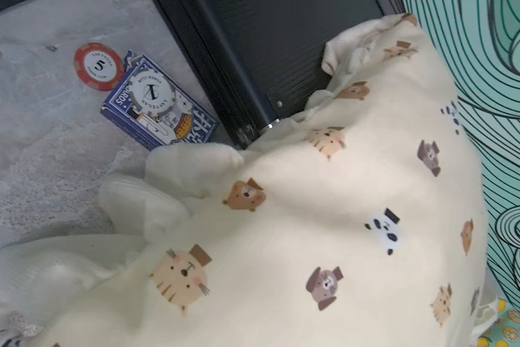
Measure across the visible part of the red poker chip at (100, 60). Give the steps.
Actual size ≈ 3.9 cm
Endpoints: (88, 86), (108, 46)
Size in the image = √((108 − 88)² + (86 − 46)²) = 45 px
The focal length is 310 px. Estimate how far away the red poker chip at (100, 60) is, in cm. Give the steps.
Distance from the camera = focal length × actual size ÷ size in the image = 310 × 3.9 ÷ 45 = 26.9 cm
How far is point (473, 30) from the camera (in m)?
0.429
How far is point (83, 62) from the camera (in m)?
0.263
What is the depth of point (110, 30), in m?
0.280
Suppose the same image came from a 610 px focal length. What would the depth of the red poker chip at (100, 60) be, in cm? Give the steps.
Distance from the camera = focal length × actual size ÷ size in the image = 610 × 3.9 ÷ 45 = 52.9 cm
